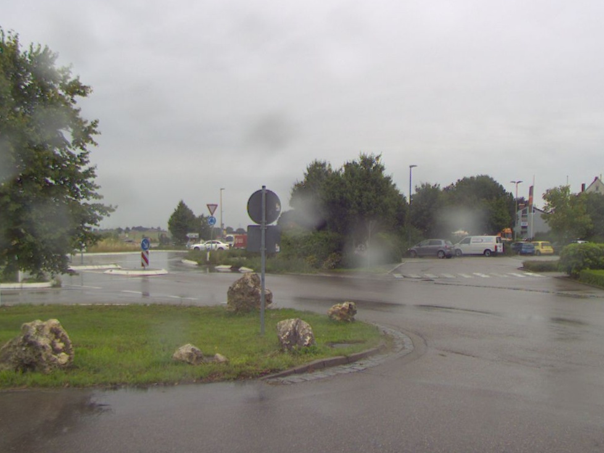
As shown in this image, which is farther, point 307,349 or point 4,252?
point 4,252

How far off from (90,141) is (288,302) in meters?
5.62

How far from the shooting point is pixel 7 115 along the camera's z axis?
41.7 ft

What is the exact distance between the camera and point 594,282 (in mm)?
23103

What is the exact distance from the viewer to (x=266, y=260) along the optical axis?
33.9m

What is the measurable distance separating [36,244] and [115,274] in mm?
19493

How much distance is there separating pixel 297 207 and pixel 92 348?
108ft

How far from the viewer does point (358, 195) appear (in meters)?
34.0

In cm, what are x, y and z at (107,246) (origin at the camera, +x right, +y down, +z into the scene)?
(-1657, 166, 5116)

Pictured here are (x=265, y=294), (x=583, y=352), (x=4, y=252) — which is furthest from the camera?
(x=265, y=294)

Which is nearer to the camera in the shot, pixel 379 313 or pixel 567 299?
pixel 379 313

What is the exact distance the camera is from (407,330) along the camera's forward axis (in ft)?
35.1

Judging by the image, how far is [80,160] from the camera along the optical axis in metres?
12.6

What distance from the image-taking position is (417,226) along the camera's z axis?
60.6 metres

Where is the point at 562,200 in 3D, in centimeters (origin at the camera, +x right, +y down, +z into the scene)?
(1380, -133, 3275)

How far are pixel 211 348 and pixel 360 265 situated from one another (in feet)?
83.3

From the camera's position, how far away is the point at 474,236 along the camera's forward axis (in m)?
59.8

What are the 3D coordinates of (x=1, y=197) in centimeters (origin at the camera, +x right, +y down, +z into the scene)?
(-530, -48, 1055)

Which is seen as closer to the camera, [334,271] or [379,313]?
[379,313]

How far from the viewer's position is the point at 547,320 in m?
12.5

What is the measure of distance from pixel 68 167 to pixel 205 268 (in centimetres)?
2824

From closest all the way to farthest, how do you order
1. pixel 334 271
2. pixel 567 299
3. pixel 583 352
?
1. pixel 583 352
2. pixel 567 299
3. pixel 334 271

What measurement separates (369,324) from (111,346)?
4483 mm
